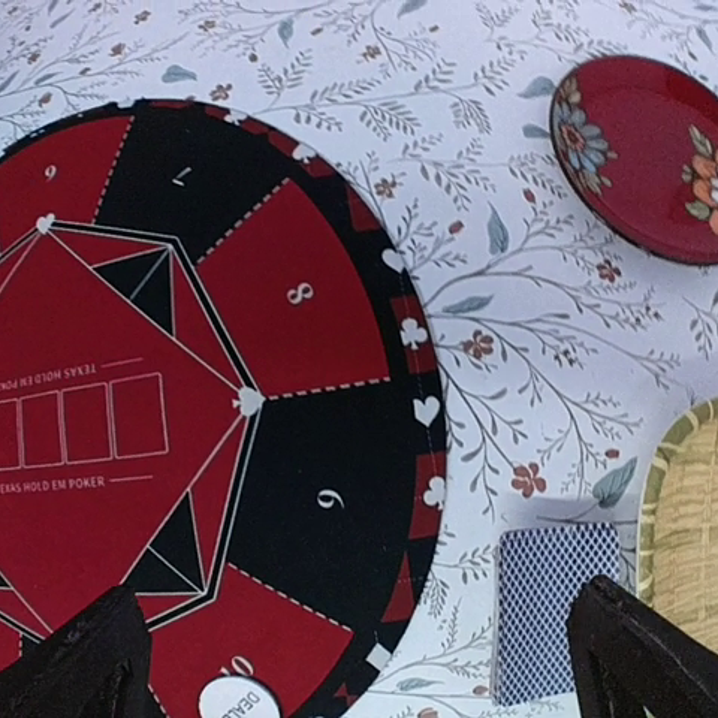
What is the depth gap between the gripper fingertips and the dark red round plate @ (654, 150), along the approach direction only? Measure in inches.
9.3 in
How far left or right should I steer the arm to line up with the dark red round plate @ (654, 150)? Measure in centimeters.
right by 19.3 cm
